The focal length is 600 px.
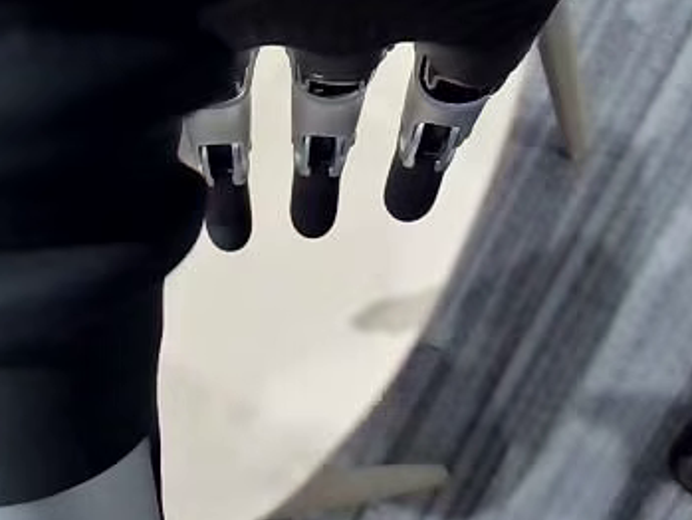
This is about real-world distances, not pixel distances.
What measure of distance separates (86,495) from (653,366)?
605mm

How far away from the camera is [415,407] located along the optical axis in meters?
0.659

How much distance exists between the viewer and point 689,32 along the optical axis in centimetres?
62.7

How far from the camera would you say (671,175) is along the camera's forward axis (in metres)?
0.603

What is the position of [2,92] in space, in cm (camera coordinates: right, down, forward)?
(-2.5, -1.2, 4.3)

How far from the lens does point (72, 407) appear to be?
0.058m

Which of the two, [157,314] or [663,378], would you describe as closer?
[157,314]

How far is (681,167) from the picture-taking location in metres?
0.601

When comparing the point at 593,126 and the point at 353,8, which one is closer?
the point at 353,8

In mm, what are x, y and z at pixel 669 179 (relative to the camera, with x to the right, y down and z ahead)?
(305, -74, 603)

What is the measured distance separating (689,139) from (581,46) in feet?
0.487

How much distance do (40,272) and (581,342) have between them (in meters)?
0.614

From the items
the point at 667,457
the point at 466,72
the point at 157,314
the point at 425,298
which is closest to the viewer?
the point at 157,314

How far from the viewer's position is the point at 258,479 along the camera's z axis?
24.8 cm

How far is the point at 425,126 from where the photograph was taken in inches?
5.34

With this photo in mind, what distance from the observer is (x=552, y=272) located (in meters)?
0.627

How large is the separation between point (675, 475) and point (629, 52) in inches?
16.19
